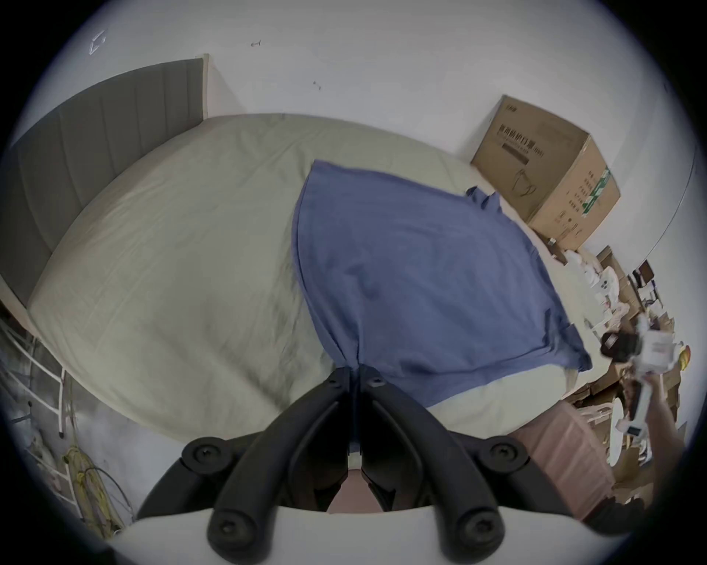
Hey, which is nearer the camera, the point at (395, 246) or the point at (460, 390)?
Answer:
The point at (460, 390).
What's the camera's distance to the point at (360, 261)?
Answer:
274 millimeters.
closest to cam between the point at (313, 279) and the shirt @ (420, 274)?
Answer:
The point at (313, 279).
